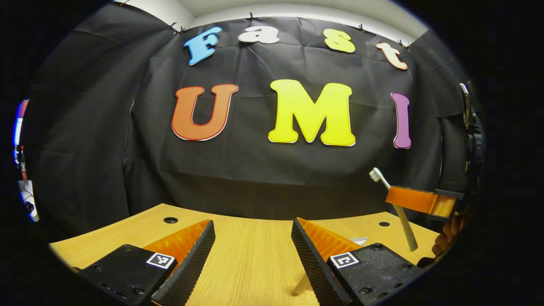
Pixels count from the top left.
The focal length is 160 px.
what's the real distance point (257, 56) to point (254, 124)
About 14.9 inches apart.

From the camera's viewpoint, is point (230, 193) closer in than point (350, 255)? Answer yes or no.
no

Please report how much more distance separates the camera from point (257, 56) than from point (241, 237).
The gap is 8.6 inches.

